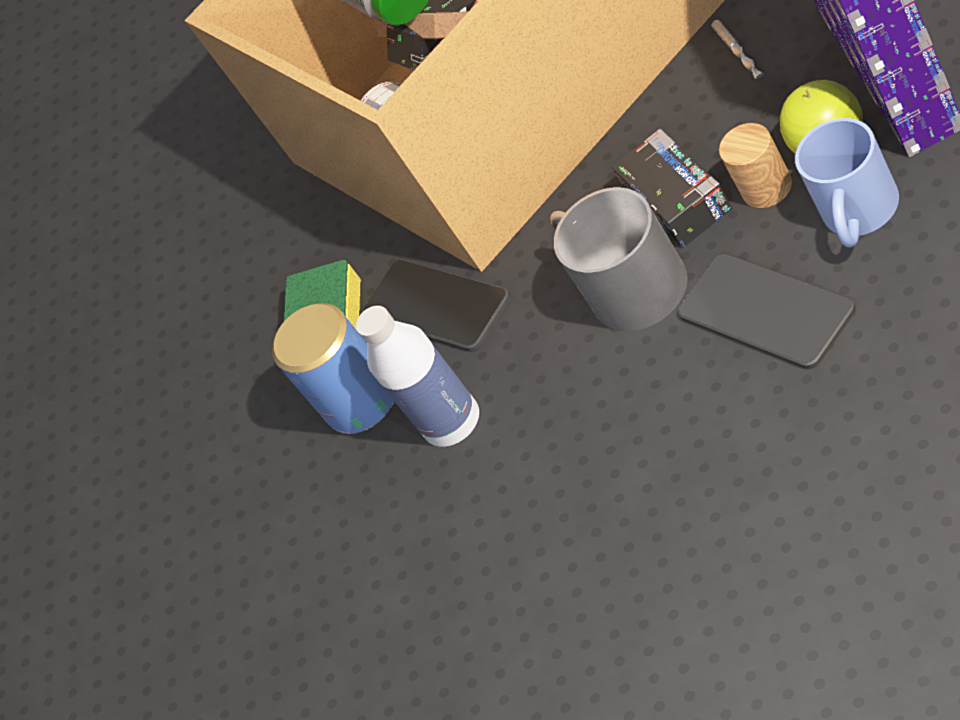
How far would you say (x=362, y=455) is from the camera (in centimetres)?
202.1

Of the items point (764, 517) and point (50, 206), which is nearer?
point (764, 517)

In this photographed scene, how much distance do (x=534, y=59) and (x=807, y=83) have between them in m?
0.246

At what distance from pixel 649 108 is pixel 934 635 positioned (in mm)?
649

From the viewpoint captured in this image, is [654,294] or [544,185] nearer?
[654,294]

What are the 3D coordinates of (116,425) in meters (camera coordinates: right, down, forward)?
(-0.353, 0.064, 2.177)

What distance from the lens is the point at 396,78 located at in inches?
90.07

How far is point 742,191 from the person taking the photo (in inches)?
77.92

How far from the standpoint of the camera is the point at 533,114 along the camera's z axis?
2048mm

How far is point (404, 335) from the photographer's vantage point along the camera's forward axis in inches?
74.75

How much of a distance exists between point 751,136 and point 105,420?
2.279 ft

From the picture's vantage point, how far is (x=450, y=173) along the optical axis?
200.9cm

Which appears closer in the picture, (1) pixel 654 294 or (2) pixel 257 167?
(1) pixel 654 294

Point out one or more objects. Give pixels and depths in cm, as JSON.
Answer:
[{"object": "can", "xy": [331, 368], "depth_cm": 196.3}, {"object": "box", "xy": [673, 187], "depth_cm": 199.3}]

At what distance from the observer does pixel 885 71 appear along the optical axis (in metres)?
1.868

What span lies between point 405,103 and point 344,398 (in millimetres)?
268

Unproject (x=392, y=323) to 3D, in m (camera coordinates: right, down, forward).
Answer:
(-0.074, -0.031, 1.887)

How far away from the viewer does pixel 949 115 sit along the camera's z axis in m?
1.925
